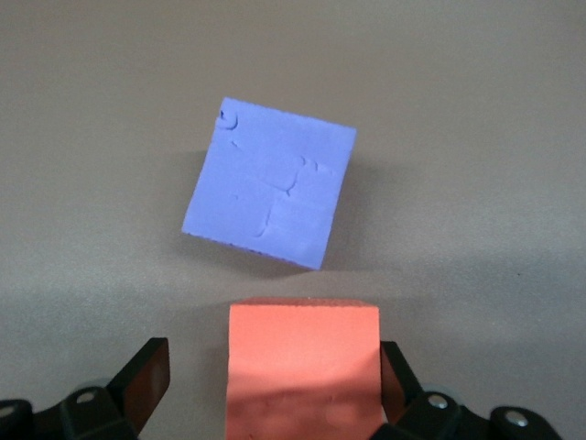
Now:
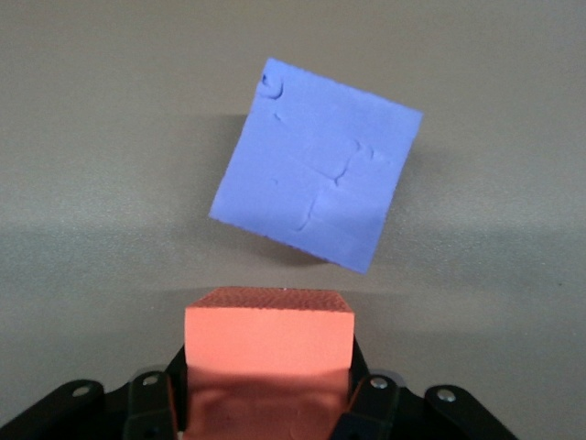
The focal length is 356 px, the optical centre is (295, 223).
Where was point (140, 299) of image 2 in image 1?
[133, 321]
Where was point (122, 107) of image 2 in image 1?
[111, 152]
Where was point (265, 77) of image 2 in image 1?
[222, 113]
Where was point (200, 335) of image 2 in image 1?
moved
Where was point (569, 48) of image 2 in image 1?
[495, 67]
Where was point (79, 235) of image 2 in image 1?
[76, 267]
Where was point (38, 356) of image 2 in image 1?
[41, 382]
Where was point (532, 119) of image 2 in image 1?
[472, 129]
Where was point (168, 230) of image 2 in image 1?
[155, 256]
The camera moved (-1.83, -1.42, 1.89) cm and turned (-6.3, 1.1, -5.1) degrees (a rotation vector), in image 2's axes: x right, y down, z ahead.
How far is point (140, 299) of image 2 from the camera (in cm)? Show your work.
Same point in image 1: (133, 321)
Lens distortion: small
With the camera's turn undone = (133, 321) rotated by (6.3, -1.1, 5.1) degrees = (122, 266)
Shift in y = 266 - 299 = -33 px
Pixels from centre = 266 - 223 = 43 px
Depth = (focal length * move down - pixels from centre * move ahead) / shift = (356 * (-1.42) - 43 * 1.89) / (-33) = (-505.52 - 81.27) / (-33) = -586.79 / (-33) = 17.8 cm
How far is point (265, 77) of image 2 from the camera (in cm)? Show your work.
Same point in image 1: (222, 113)
Lens distortion: small
With the camera's turn undone = (222, 113) rotated by (6.3, -1.1, 5.1) degrees = (224, 61)
Shift in x = 224 - 265 = -41 px
Pixels from centre = 224 - 295 = -71 px
Depth = (focal length * move right - pixels from centre * move ahead) / shift = (356 * (-1.83) - (-71) * 1.89) / (-41) = (-651.48 - (-134.19)) / (-41) = -517.29 / (-41) = 12.6 cm
